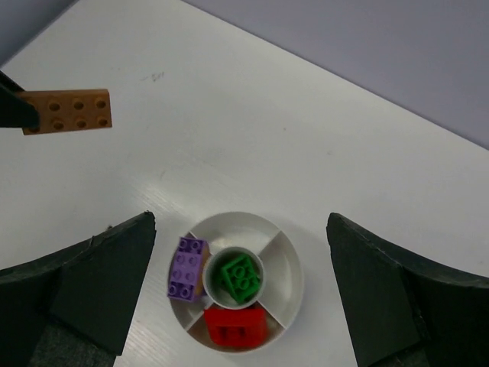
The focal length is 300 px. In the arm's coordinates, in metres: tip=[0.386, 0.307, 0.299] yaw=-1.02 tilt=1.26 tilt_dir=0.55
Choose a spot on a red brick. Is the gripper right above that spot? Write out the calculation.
Red brick: at (235, 325)
Going straight down, the gripper lands at: (246, 266)
Offset right in the picture ≈ -0.010 m
Offset up in the picture ≈ -0.060 m
Picture right, in the arm's axes = (cos(yaw), sin(yaw)) = (cos(-1.02), sin(-1.02)) = (0.523, -0.852)
Picture up, in the arm's axes = (-sin(yaw), cos(yaw)) = (0.852, 0.523)
Move = offset right × picture right + offset up × picture up = -0.010 × (0.523, -0.852) + (-0.060) × (0.852, 0.523) = (-0.056, -0.023) m
Target = tip + move = (0.386, 0.307) + (-0.056, -0.023) = (0.330, 0.284) m
Length of the move = √((-0.056)² + (-0.023)²) = 0.061 m
Lined up (within 0.02 m)? 0.061 ≥ 0.02, so no
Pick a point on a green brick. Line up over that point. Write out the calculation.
Green brick: at (238, 275)
Going straight down, the gripper lands at: (246, 266)
Offset right in the picture ≈ -0.009 m
Offset up in the picture ≈ -0.011 m
Picture right, in the arm's axes = (cos(yaw), sin(yaw)) = (cos(-1.02), sin(-1.02)) = (0.523, -0.852)
Picture up, in the arm's axes = (-sin(yaw), cos(yaw)) = (0.852, 0.523)
Move = offset right × picture right + offset up × picture up = -0.009 × (0.523, -0.852) + (-0.011) × (0.852, 0.523) = (-0.014, 0.002) m
Target = tip + move = (0.386, 0.307) + (-0.014, 0.002) = (0.372, 0.309) m
Length of the move = √((-0.014)² + 0.002²) = 0.014 m
Already lined up (within 0.02 m)? 0.014 < 0.02, so yes
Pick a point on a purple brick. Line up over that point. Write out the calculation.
Purple brick: at (186, 267)
Going straight down, the gripper lands at: (246, 266)
Offset right in the picture ≈ -0.063 m
Offset up in the picture ≈ -0.005 m
Picture right, in the arm's axes = (cos(yaw), sin(yaw)) = (cos(-1.02), sin(-1.02)) = (0.523, -0.852)
Picture up, in the arm's axes = (-sin(yaw), cos(yaw)) = (0.852, 0.523)
Move = offset right × picture right + offset up × picture up = -0.063 × (0.523, -0.852) + (-0.005) × (0.852, 0.523) = (-0.037, 0.051) m
Target = tip + move = (0.386, 0.307) + (-0.037, 0.051) = (0.349, 0.358) m
Length of the move = √((-0.037)² + 0.051²) = 0.063 m
Already lined up (within 0.02 m)? 0.063 ≥ 0.02, so no
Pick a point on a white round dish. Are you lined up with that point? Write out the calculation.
White round dish: at (294, 252)
Going straight down, the gripper lands at: (246, 266)
Offset right in the picture ≈ 0.054 m
Offset up in the picture ≈ 0.014 m
Picture right, in the arm's axes = (cos(yaw), sin(yaw)) = (cos(-1.02), sin(-1.02)) = (0.523, -0.852)
Picture up, in the arm's axes = (-sin(yaw), cos(yaw)) = (0.852, 0.523)
Move = offset right × picture right + offset up × picture up = 0.054 × (0.523, -0.852) + 0.014 × (0.852, 0.523) = (0.040, -0.039) m
Target = tip + move = (0.386, 0.307) + (0.040, -0.039) = (0.426, 0.268) m
Length of the move = √(0.040² + (-0.039)²) = 0.056 m
Lined up (within 0.02 m)? 0.056 ≥ 0.02, so no
